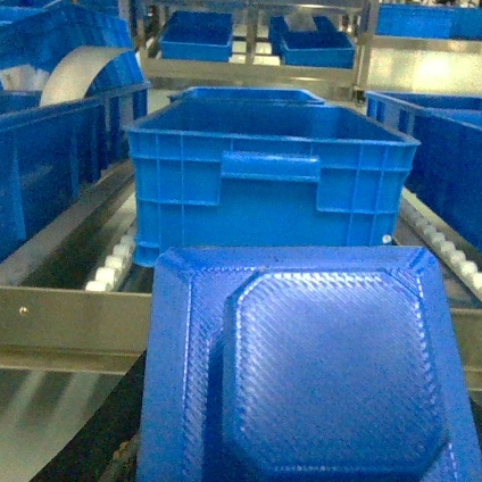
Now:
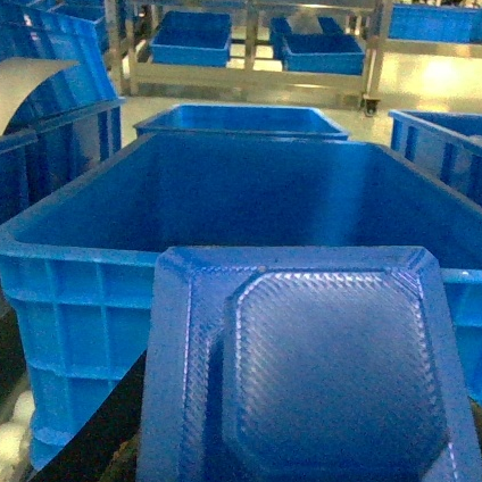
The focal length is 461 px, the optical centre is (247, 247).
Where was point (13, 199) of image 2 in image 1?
[87, 145]
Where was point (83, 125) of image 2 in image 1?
[124, 100]
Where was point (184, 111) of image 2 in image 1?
[199, 93]
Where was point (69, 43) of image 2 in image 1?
[113, 37]
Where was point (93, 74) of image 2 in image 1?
[129, 61]
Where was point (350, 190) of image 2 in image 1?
[326, 141]
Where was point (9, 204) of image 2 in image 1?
[85, 147]
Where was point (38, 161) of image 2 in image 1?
[99, 121]
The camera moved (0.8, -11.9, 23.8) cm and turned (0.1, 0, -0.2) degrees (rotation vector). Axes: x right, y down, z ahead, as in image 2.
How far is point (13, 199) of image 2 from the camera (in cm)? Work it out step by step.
Same point in image 1: (87, 145)
Lens distortion: small
Corrected for the turn = (87, 145) rotated by (-0.1, 0, 0.2) degrees = (87, 145)
Shift in x = 87 - 13 = 74 px
Pixels from centre = 87 - 247 = -160 px
Depth = (focal length · move right - pixels from centre · move ahead) / shift = (461 · 0.8 - (-160) · 23.8) / 74 = (368.8 - (-3808)) / 74 = 4176.8 / 74 = 56.4 cm
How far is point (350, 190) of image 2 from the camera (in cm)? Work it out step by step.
Same point in image 1: (326, 141)
Lens distortion: small
Corrected for the turn = (326, 141) rotated by (-0.1, 0, 0.2) degrees = (326, 142)
Shift in y = 142 - 190 = -48 px
Pixels from centre = 142 - 247 = -105 px
Depth = (focal length · move down - pixels from centre · move ahead) / shift = (461 · (-11.9) - (-105) · 23.8) / (-48) = (-5485.9 - (-2499)) / (-48) = -2986.9 / (-48) = 62.2 cm
